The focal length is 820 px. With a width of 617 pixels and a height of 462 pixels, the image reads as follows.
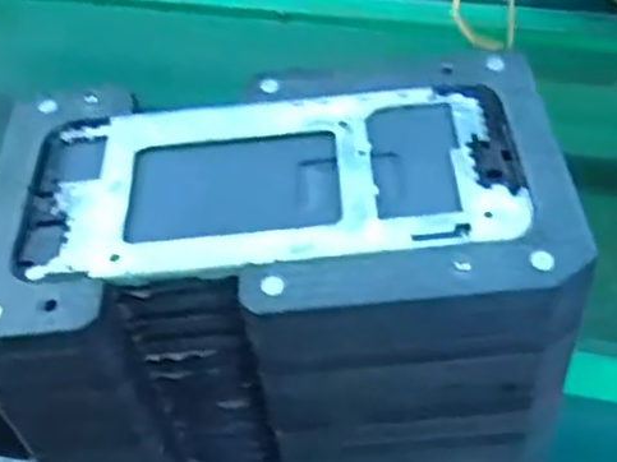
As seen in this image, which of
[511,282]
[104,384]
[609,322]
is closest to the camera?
[511,282]

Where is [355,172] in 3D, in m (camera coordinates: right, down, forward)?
(0.016, -0.019, 0.270)

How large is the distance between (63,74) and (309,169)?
694 millimetres

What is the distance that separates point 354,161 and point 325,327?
0.063 meters

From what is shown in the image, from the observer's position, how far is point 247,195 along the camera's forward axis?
27.4cm

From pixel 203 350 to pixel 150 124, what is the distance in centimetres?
8.3

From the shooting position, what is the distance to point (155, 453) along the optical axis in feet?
0.962

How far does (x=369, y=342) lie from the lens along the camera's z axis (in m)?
0.243

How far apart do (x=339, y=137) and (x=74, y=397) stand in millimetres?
122

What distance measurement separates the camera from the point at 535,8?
2.678 ft

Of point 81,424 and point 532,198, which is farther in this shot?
point 81,424

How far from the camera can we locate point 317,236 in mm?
247

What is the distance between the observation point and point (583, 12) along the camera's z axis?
80.9 centimetres

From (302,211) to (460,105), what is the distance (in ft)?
0.226

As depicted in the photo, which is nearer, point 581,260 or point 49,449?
point 581,260

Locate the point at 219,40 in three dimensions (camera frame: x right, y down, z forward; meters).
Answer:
(-0.093, -0.198, 0.850)

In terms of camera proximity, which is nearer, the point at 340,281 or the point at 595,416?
the point at 340,281

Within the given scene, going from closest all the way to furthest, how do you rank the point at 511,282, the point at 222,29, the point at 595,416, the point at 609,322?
the point at 511,282
the point at 595,416
the point at 609,322
the point at 222,29

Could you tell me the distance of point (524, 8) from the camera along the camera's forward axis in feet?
2.677

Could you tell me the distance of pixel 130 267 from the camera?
251 millimetres

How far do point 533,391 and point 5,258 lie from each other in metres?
0.175

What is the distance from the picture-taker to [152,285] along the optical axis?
250 millimetres

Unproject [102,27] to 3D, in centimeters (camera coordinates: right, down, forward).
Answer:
(-22.3, -22.1, 89.5)
